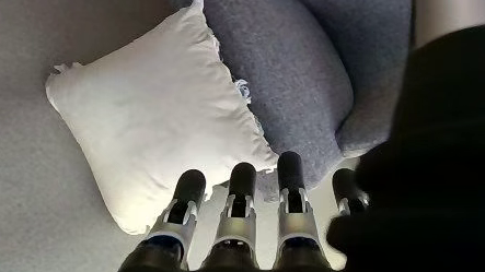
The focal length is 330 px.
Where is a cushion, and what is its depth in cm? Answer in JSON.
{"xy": [154, 111], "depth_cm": 61.5}
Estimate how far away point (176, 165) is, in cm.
61.9
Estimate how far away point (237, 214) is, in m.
0.10
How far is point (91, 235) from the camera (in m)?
0.66
